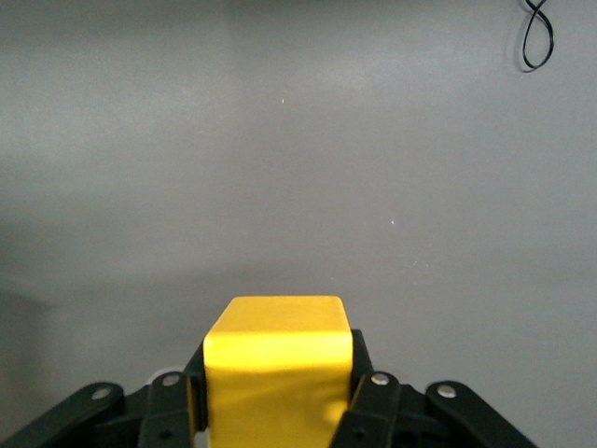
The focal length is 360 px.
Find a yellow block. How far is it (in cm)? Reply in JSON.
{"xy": [278, 352], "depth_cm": 12.7}
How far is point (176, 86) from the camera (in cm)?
50.8
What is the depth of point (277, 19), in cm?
48.6
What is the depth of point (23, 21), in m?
0.498
